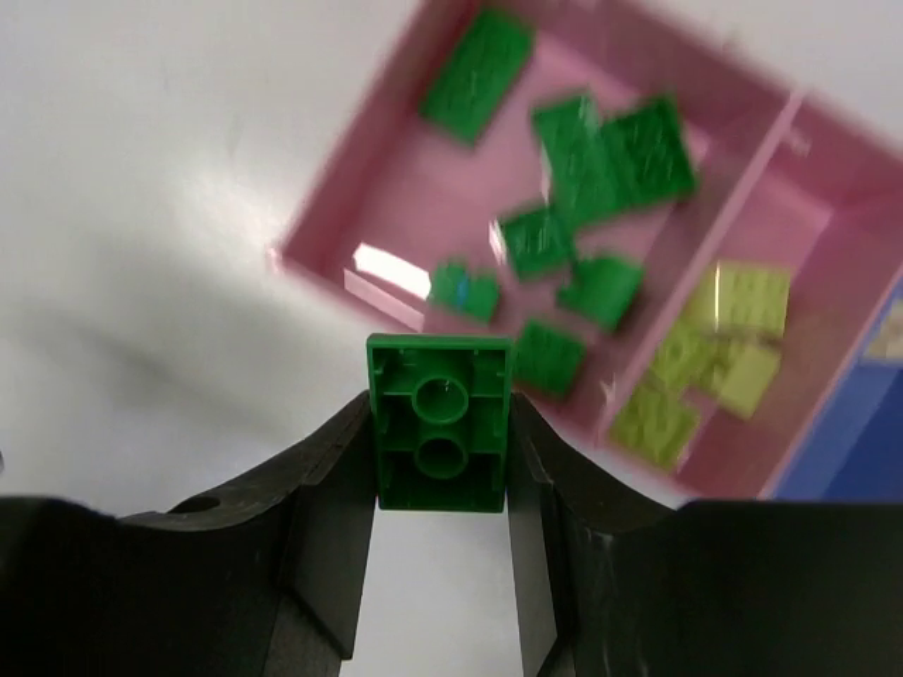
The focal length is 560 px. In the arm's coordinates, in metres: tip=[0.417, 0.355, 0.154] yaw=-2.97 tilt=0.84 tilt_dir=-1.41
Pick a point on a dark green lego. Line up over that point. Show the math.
Dark green lego: at (439, 421)
Where the gripper would land: (442, 405)
Error right in the image ≈ 0.001 m
Error up in the image ≈ 0.000 m
Image right, in the arm's axes = (cos(yaw), sin(yaw)) = (cos(-2.97), sin(-2.97)) = (-0.985, -0.171)
Image up, in the arm's axes = (-sin(yaw), cos(yaw)) = (0.171, -0.985)
Move = error right × image right + error up × image up = 0.001 × (-0.985, -0.171) + 0.000 × (0.171, -0.985) = (-0.001, 0.000) m
New position = tip + move = (0.417, 0.355) + (-0.001, 0.000) = (0.416, 0.355) m
Distance to move = √((-0.001)² + 0.000²) = 0.001 m
Already lined up (within 0.02 m)? 0.001 < 0.02, so yes
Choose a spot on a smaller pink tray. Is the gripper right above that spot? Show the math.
Smaller pink tray: at (833, 212)
Where the gripper would land: (442, 405)
Error right in the image ≈ 0.196 m
Error up in the image ≈ 0.078 m
Image right, in the arm's axes = (cos(yaw), sin(yaw)) = (cos(-2.97), sin(-2.97)) = (-0.985, -0.171)
Image up, in the arm's axes = (-sin(yaw), cos(yaw)) = (0.171, -0.985)
Move = error right × image right + error up × image up = 0.196 × (-0.985, -0.171) + 0.078 × (0.171, -0.985) = (-0.180, -0.110) m
New position = tip + move = (0.417, 0.355) + (-0.180, -0.110) = (0.237, 0.245) m
Distance to move = √((-0.180)² + (-0.110)²) = 0.211 m
Lined up (within 0.02 m)? 0.211 ≥ 0.02, so no
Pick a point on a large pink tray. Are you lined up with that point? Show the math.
Large pink tray: at (371, 210)
Where the gripper would land: (442, 405)
Error right in the image ≈ -0.041 m
Error up in the image ≈ 0.079 m
Image right, in the arm's axes = (cos(yaw), sin(yaw)) = (cos(-2.97), sin(-2.97)) = (-0.985, -0.171)
Image up, in the arm's axes = (-sin(yaw), cos(yaw)) = (0.171, -0.985)
Move = error right × image right + error up × image up = -0.041 × (-0.985, -0.171) + 0.079 × (0.171, -0.985) = (0.054, -0.071) m
New position = tip + move = (0.417, 0.355) + (0.054, -0.071) = (0.471, 0.284) m
Distance to move = √(0.054² + (-0.071)²) = 0.089 m
Lined up (within 0.02 m)? 0.089 ≥ 0.02, so no
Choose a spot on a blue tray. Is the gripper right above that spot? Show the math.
Blue tray: at (859, 423)
Where the gripper would land: (442, 405)
Error right in the image ≈ 0.210 m
Error up in the image ≈ -0.031 m
Image right, in the arm's axes = (cos(yaw), sin(yaw)) = (cos(-2.97), sin(-2.97)) = (-0.985, -0.171)
Image up, in the arm's axes = (-sin(yaw), cos(yaw)) = (0.171, -0.985)
Move = error right × image right + error up × image up = 0.210 × (-0.985, -0.171) + (-0.031) × (0.171, -0.985) = (-0.212, -0.005) m
New position = tip + move = (0.417, 0.355) + (-0.212, -0.005) = (0.205, 0.350) m
Distance to move = √((-0.212)² + (-0.005)²) = 0.212 m
Lined up (within 0.02 m)? 0.212 ≥ 0.02, so no
